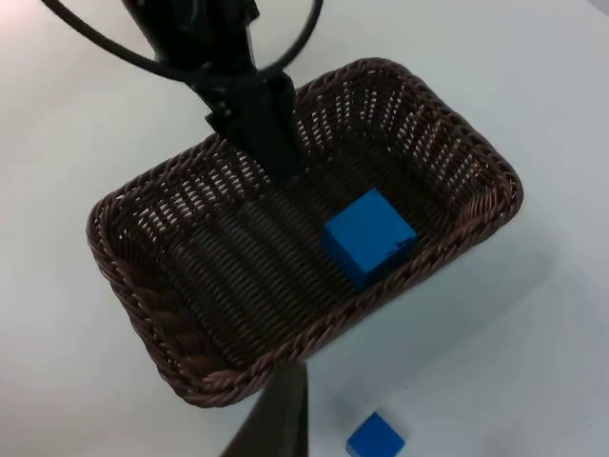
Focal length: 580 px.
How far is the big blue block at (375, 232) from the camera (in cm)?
44.1
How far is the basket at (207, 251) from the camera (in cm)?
43.8
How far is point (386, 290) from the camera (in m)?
0.39
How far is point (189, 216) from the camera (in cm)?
48.4
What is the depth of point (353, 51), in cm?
58.9
